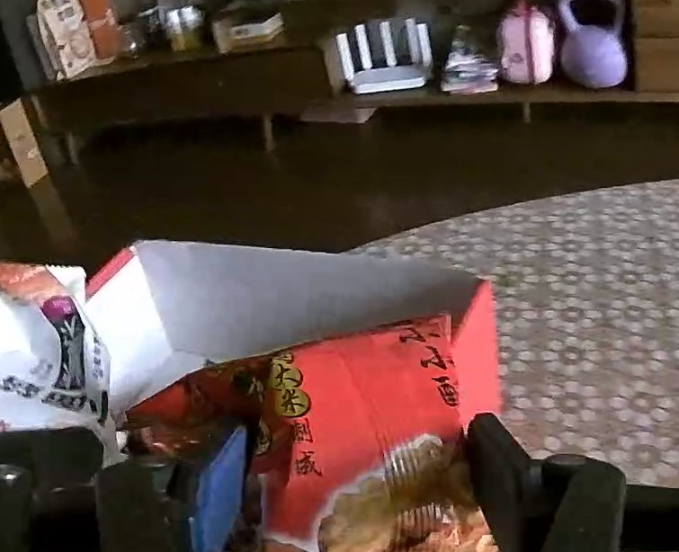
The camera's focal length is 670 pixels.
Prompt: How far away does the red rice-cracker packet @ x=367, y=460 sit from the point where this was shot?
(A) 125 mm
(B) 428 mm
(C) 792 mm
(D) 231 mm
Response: A

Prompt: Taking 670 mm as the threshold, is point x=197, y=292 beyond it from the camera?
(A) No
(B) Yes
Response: A

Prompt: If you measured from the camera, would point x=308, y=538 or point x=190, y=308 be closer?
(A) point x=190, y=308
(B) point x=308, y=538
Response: B

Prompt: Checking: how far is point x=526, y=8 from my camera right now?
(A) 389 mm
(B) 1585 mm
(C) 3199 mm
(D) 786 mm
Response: B

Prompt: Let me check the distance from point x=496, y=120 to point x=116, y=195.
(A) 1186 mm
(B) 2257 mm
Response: A

